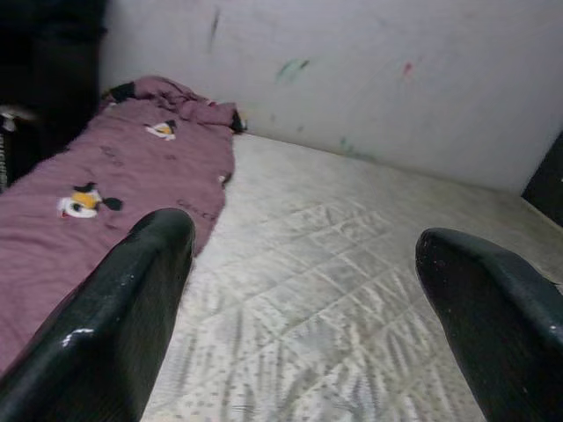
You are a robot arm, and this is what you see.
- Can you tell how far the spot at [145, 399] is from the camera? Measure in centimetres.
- ~7.5 cm
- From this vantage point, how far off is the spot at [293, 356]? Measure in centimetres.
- ~57.9 cm
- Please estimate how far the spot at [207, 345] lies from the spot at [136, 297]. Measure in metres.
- ~0.541 m
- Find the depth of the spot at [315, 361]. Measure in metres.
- ~0.579 m
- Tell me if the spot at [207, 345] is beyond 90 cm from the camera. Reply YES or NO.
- NO
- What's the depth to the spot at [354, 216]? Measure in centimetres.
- ~105.0 cm
